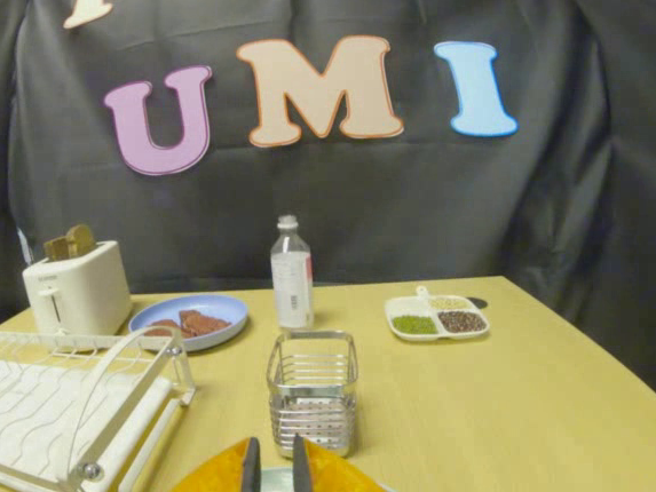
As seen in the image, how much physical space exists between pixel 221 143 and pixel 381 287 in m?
0.519

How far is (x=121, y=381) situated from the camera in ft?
1.406

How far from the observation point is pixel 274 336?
563 millimetres

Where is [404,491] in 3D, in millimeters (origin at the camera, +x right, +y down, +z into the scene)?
(78, 246, 262)

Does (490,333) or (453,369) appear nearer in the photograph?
(453,369)

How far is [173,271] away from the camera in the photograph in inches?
35.34

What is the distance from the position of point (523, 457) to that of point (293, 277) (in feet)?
1.358

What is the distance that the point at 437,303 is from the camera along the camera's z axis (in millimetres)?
623

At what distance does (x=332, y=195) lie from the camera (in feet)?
2.772

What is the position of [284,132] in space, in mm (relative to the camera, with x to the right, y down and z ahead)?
(-91, -301, 819)

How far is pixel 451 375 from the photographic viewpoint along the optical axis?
43.9 cm

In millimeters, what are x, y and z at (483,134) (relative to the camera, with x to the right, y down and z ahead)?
(369, -309, 798)

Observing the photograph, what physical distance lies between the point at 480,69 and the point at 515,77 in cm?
9.7

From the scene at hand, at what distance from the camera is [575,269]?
0.823m

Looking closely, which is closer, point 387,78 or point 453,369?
point 453,369

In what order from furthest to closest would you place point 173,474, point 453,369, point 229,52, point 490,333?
1. point 229,52
2. point 490,333
3. point 453,369
4. point 173,474

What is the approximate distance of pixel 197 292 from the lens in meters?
0.909

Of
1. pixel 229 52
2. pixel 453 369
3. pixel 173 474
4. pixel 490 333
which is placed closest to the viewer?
pixel 173 474

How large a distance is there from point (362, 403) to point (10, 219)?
3.757 feet

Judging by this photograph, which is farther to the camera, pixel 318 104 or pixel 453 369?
pixel 318 104

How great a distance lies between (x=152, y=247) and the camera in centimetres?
88.6

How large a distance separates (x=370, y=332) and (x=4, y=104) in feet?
4.209

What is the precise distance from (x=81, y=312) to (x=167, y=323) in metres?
0.155
